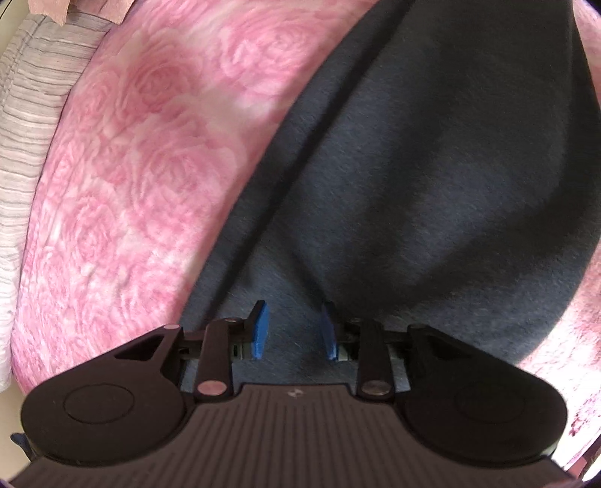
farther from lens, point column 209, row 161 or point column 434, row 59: Point column 209, row 161
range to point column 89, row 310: 271 millimeters
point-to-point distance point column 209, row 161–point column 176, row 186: 38 millimeters
